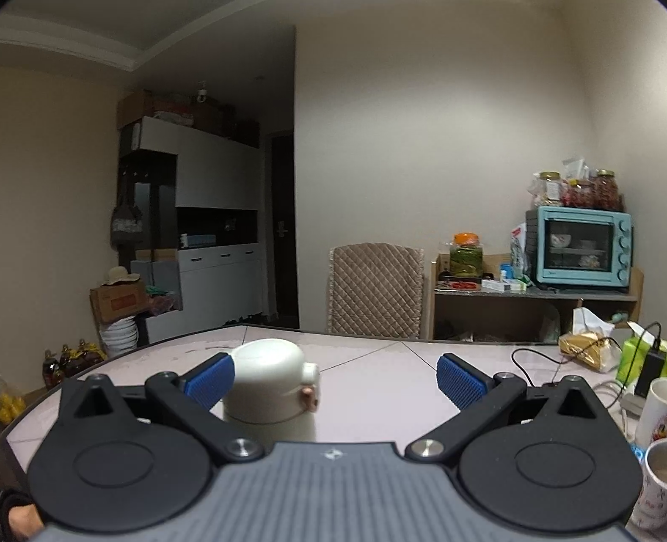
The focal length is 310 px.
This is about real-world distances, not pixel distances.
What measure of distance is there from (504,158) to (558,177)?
1.114ft

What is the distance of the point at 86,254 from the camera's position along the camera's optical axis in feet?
5.996

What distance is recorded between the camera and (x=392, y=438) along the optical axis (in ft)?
1.199

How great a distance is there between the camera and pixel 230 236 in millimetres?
3138

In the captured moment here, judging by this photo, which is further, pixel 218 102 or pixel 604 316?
pixel 218 102

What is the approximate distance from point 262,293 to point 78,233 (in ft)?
6.769

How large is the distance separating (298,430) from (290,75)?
2.740 m

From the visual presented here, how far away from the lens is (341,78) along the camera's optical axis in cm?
150.7

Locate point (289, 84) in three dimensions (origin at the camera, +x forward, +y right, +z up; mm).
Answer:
(2428, -387, 1651)

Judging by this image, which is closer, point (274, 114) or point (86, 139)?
point (86, 139)

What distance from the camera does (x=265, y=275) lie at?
11.322 ft

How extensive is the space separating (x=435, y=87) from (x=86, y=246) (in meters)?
2.507

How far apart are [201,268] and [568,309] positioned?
104.69 inches

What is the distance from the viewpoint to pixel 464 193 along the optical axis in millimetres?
1338

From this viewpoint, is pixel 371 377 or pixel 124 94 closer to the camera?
pixel 371 377

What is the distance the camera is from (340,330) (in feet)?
4.775

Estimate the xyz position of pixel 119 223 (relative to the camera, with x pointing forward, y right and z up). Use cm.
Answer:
(204.7, -167.4, 38.9)

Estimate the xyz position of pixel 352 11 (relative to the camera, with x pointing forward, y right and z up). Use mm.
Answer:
(1417, 108, 1561)

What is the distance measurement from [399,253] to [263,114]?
251.0cm

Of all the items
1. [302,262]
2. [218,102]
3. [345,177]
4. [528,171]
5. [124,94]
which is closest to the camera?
[528,171]

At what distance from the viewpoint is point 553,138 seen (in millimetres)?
1138

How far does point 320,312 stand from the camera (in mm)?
1682

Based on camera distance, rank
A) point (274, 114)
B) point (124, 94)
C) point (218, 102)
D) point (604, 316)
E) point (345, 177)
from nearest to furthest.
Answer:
point (604, 316) < point (345, 177) < point (124, 94) < point (218, 102) < point (274, 114)
